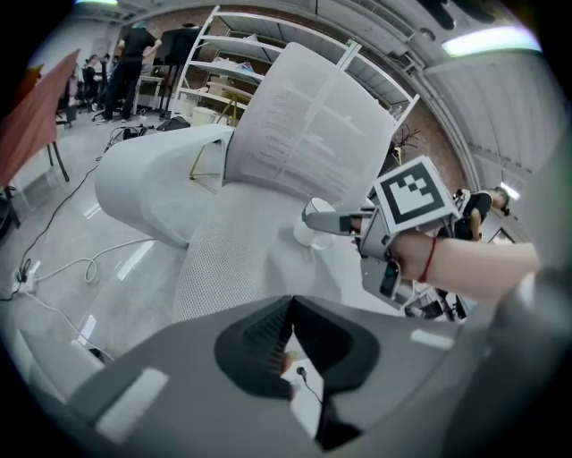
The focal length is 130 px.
### From where this photo was taken, how far away is the spot at <214, 297>? Tell me briefly.
15.3 cm.

### Which of the two, the spot at <345, 124> or the spot at <372, 239>, is further from the camera? Tell me briefly.
That would be the spot at <345, 124>.

### Could you check if the spot at <349, 148> is closer to the camera than 70 cm? True or false?
True

### What is the distance between the camera and the spot at <405, 155>? Tell me briefly.
Approximately 176.7 cm.

### Measure the straight-line distance from the spot at <211, 283> to the spot at <345, 124>. Tell me briefly.
My estimate is 49.2 cm.

### Find the depth of the spot at <211, 283>. Tell me briefly.
Depth: 16.3 cm.

### depth from camera for the spot at <210, 182>
Tell me briefly.
About 93.5 cm.

